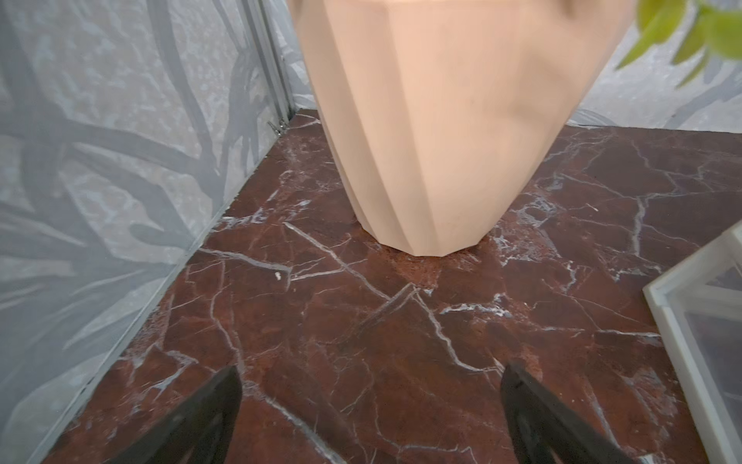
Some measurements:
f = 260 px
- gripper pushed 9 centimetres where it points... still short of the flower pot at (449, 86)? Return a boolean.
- False
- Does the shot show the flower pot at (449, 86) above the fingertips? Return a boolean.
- True
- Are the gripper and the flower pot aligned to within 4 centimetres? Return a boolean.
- False
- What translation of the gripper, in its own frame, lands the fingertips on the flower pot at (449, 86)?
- 3.5 centimetres right, 8.9 centimetres up and 6.4 centimetres forward
